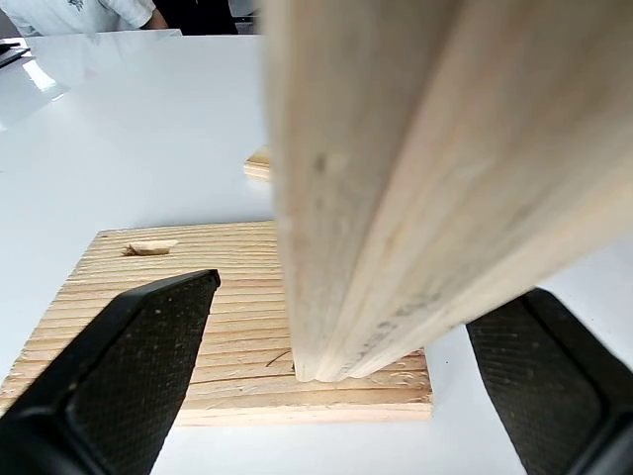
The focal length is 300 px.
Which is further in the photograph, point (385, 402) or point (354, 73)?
point (385, 402)

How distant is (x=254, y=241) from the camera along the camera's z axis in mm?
210

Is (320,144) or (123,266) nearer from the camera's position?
(320,144)

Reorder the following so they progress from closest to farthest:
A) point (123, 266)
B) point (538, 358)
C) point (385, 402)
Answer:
1. point (538, 358)
2. point (385, 402)
3. point (123, 266)

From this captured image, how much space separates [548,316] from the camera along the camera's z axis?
0.06 meters

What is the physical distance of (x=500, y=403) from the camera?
73 millimetres

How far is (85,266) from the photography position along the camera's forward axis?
19.9 cm

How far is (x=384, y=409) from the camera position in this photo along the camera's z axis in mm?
142

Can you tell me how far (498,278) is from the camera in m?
0.07

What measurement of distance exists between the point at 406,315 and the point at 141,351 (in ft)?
0.20

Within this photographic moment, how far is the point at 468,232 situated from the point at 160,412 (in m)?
0.07

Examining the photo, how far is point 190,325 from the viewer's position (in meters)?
0.08

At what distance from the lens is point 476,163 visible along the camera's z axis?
46 mm

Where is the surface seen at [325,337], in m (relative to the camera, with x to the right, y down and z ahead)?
(0.000, 0.026, 0.096)

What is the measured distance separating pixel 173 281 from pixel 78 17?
3.888 feet

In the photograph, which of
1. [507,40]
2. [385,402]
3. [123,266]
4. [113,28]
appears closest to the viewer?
[507,40]

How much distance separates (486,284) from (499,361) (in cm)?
2.1

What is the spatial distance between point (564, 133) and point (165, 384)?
0.09 m

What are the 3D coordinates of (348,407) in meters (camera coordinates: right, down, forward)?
(0.011, 0.070, 0.140)

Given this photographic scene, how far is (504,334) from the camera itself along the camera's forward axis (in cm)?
7.0

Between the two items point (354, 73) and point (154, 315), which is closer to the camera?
point (354, 73)

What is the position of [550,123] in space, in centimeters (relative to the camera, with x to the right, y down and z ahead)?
(3.1, -1.9, 4.2)
